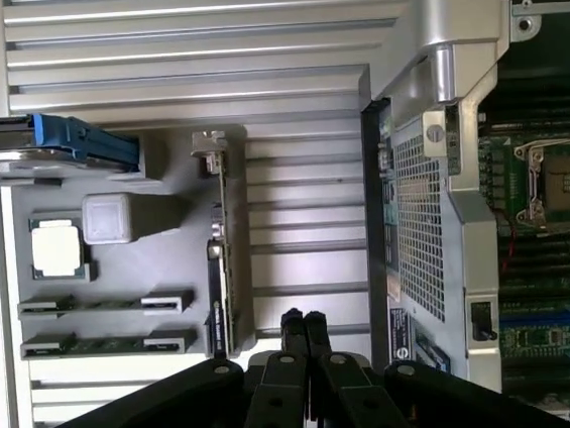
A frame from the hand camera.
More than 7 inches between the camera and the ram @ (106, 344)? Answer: Yes
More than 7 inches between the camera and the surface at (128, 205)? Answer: Yes
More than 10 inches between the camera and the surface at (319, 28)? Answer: Yes
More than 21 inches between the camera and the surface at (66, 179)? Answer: No
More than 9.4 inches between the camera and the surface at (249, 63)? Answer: Yes
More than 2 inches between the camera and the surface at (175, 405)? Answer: Yes
